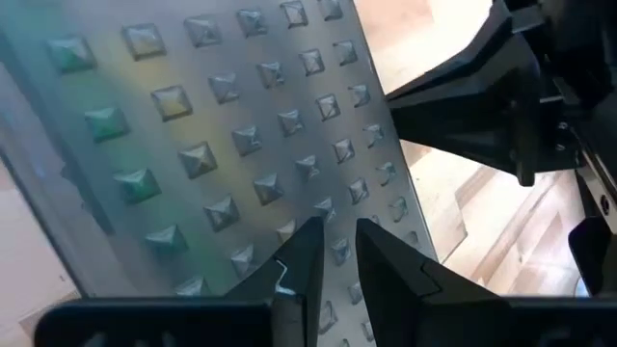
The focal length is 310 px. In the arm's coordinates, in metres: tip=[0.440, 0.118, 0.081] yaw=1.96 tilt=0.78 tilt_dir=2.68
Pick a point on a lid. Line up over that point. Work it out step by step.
Lid: at (222, 145)
Going straight down, the gripper lands at: (301, 229)
Gap right in the picture ≈ -0.035 m
Gap up in the picture ≈ 0.031 m
Picture right, in the arm's axes = (cos(yaw), sin(yaw)) = (cos(1.96), sin(1.96)) = (-0.379, 0.925)
Picture up, in the arm's axes = (-sin(yaw), cos(yaw)) = (-0.925, -0.379)
Move = gap right · picture right + gap up · picture up = -0.035 · (-0.379, 0.925) + 0.031 · (-0.925, -0.379) = (-0.015, -0.044) m
Target = tip + move = (0.440, 0.118) + (-0.015, -0.044) = (0.425, 0.074) m
Distance to move = √((-0.015)² + (-0.044)²) = 0.046 m
Lined up already (within 0.02 m)? 0.046 ≥ 0.02, so no
